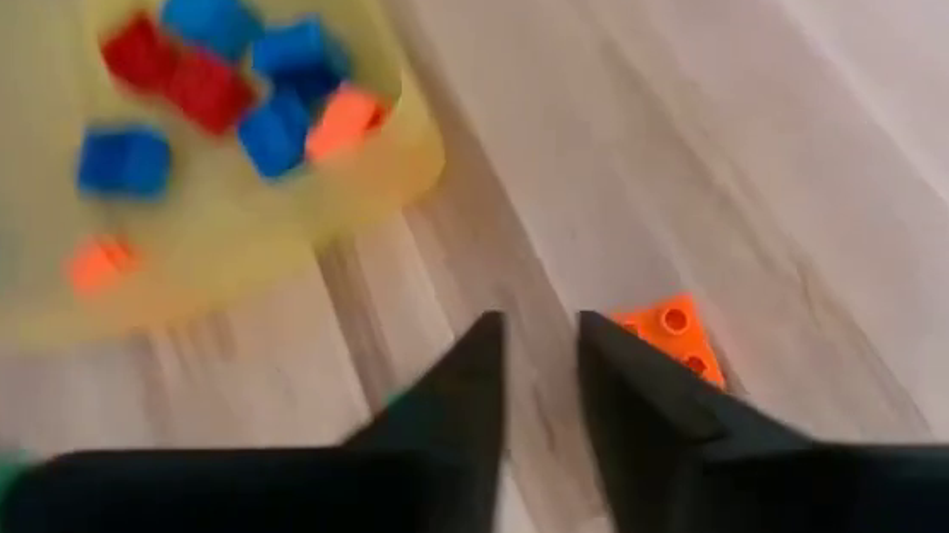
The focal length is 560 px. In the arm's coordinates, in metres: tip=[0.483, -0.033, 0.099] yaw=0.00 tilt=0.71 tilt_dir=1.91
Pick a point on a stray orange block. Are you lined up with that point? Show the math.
Stray orange block: at (676, 335)
Spot straight below the gripper: (599, 369)
Error right in the picture ~ 0.027 m
Error up in the picture ~ 0.010 m
Picture right, in the arm's axes = (cos(yaw), sin(yaw)) = (cos(0.00), sin(0.00)) = (1.000, 0.000)
Picture up, in the arm's axes = (-sin(yaw), cos(yaw)) = (0.000, 1.000)
Move = error right * picture right + error up * picture up = 0.027 * (1.000, 0.000) + 0.010 * (0.000, 1.000) = (0.027, 0.010) m
Target = tip + move = (0.483, -0.033) + (0.027, 0.010) = (0.510, -0.023) m
Length of the move = sqrt(0.027**2 + 0.010**2) = 0.029 m
Lined up (within 0.02 m)? 0.029 >= 0.02, so no
